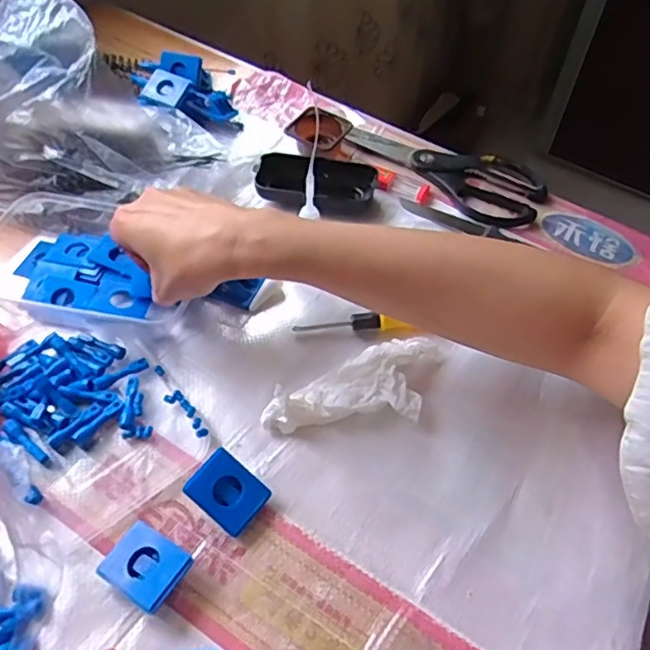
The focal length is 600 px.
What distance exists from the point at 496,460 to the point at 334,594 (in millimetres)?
138

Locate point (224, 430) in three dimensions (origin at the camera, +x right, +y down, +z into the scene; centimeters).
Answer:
(-6.7, 7.1, 41.5)

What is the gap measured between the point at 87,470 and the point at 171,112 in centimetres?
33.9

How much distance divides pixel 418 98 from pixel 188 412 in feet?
4.890

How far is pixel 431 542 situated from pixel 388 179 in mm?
335

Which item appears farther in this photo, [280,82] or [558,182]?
[558,182]

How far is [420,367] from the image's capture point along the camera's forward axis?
44.5 cm

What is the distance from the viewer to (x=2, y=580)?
349mm

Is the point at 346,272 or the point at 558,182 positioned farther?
the point at 558,182

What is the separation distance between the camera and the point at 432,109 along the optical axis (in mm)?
1734

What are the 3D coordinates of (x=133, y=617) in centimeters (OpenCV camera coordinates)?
(-10.4, 16.0, 34.6)

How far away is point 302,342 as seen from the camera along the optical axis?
45.6cm

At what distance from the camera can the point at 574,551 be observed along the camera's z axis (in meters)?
0.371

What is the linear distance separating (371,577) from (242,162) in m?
0.386

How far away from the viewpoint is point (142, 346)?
453 millimetres

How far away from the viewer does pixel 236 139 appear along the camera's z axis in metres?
0.610

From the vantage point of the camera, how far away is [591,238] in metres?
0.546

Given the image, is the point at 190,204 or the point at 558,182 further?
the point at 558,182

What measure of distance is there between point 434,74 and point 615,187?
0.704m

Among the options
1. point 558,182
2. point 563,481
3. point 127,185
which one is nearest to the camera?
point 563,481

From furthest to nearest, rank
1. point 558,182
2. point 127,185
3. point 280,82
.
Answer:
point 558,182, point 280,82, point 127,185

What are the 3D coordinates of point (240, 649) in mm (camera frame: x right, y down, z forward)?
(-45, 175, 338)

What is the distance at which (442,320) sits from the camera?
0.379 m
